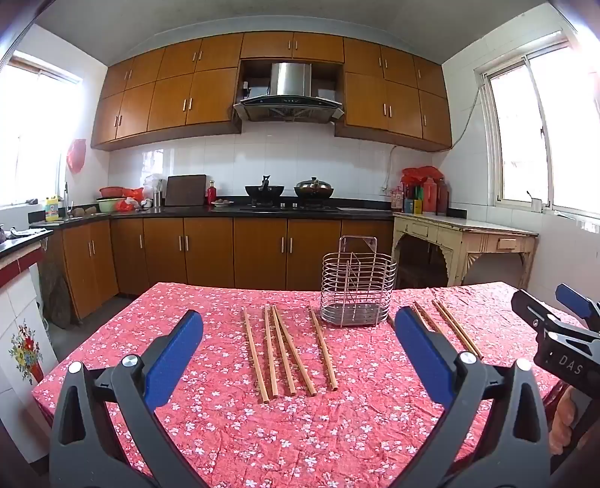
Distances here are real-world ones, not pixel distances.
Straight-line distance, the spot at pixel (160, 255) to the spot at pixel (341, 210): 1477 mm.
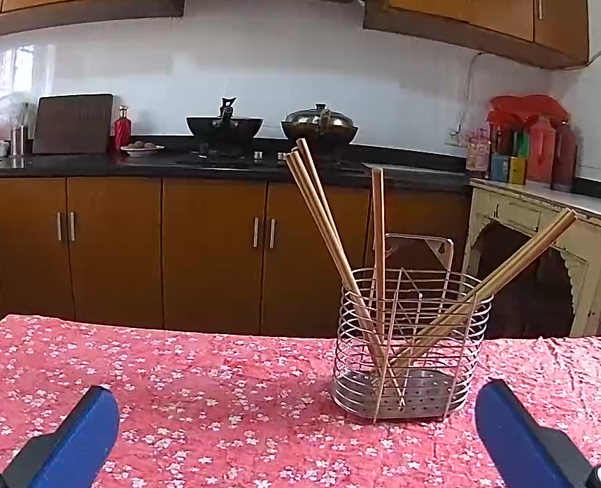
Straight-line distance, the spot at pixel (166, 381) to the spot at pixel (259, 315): 1216 mm.
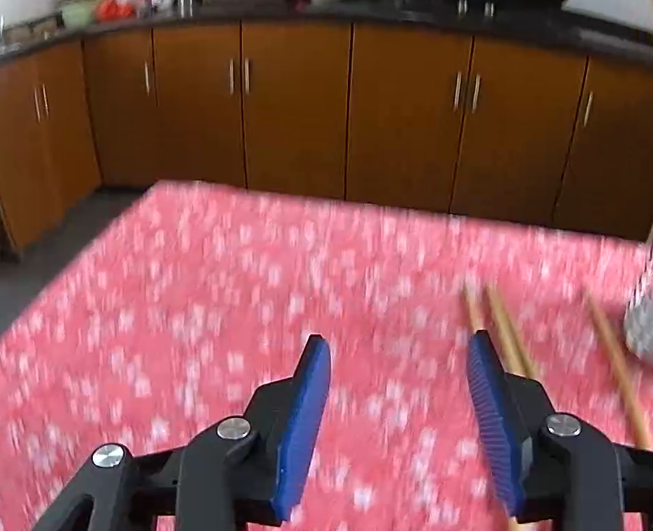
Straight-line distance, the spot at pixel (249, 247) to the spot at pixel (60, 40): 1623 mm.
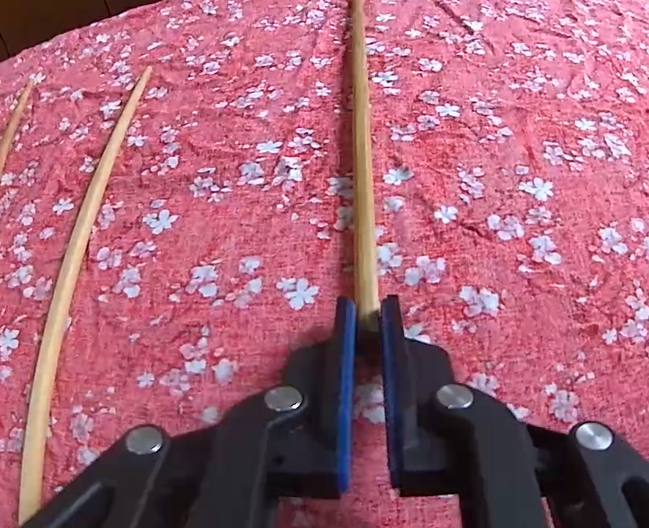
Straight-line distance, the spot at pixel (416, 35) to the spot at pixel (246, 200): 142 mm.
